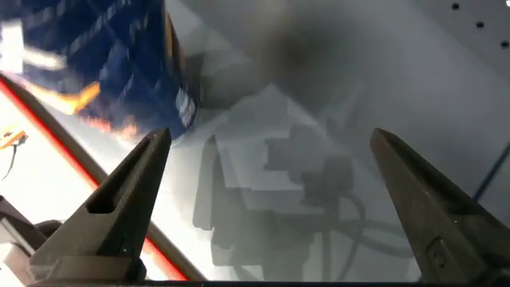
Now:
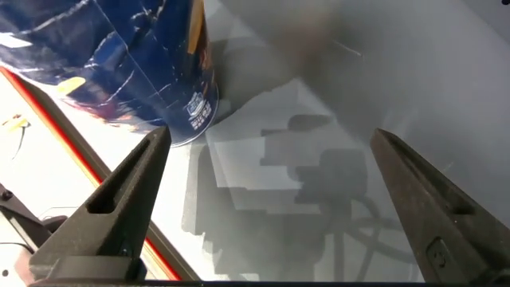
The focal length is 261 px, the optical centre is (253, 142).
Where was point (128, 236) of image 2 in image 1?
on the gripper
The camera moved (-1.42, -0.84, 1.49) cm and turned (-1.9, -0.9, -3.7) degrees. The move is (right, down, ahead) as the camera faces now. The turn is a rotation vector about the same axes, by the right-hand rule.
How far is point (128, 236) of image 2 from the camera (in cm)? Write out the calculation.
Match in image 1: it moves with the camera, so can't triangulate
Depth by eye ~ 7.7 cm
